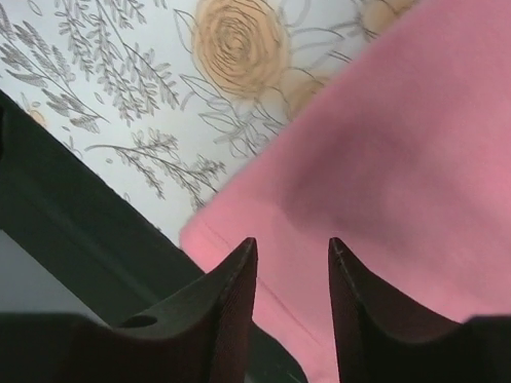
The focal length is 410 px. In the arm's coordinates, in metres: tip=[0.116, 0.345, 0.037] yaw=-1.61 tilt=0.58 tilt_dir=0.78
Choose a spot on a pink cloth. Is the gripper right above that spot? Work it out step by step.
Pink cloth: pixel (461, 155)
Spot straight below the gripper: (315, 220)
Offset right in the picture: about 0.051 m
Offset up in the picture: about 0.037 m
Picture right, in the arm's axes = (cos(yaw), sin(yaw)) = (cos(-1.61), sin(-1.61)) = (-0.039, -0.999)
Picture up, in the arm's axes = (-sin(yaw), cos(yaw)) = (0.999, -0.039)
Move = offset right * picture right + offset up * picture up = 0.051 * (-0.039, -0.999) + 0.037 * (0.999, -0.039) = (0.035, -0.052) m
Target = tip + move = (0.116, 0.345) + (0.035, -0.052) = (0.151, 0.293) m
Distance to move = sqrt(0.035^2 + (-0.052)^2) = 0.063 m
Lined up (within 0.02 m)? 0.063 >= 0.02, so no
